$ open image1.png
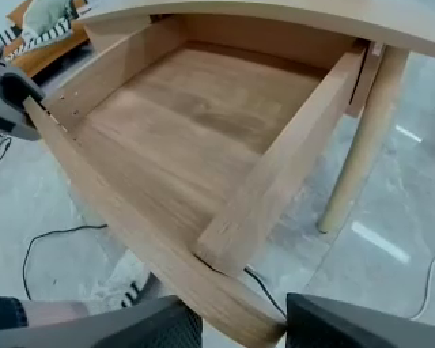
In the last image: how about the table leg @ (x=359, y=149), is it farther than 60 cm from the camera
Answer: no
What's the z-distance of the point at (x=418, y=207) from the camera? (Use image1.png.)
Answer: 42.7 cm
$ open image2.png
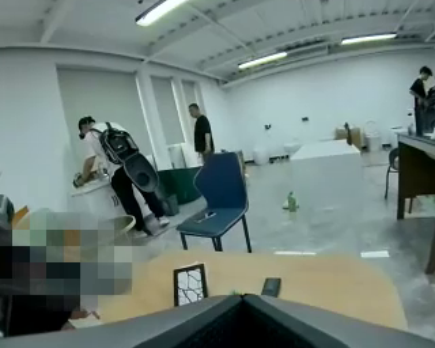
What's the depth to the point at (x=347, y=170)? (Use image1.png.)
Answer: 30.6 cm
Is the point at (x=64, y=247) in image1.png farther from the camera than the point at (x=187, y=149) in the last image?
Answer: no
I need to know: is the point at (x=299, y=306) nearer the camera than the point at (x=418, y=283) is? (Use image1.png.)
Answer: yes
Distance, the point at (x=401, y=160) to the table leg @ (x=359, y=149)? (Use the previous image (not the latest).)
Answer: 47.1 cm
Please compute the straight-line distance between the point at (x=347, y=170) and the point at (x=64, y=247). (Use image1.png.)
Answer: 80.2 cm
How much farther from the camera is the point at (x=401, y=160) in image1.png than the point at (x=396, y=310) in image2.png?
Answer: 20.3 cm
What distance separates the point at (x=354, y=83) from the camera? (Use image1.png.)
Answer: 18.7 cm
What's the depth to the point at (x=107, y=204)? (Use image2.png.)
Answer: 230.1 cm
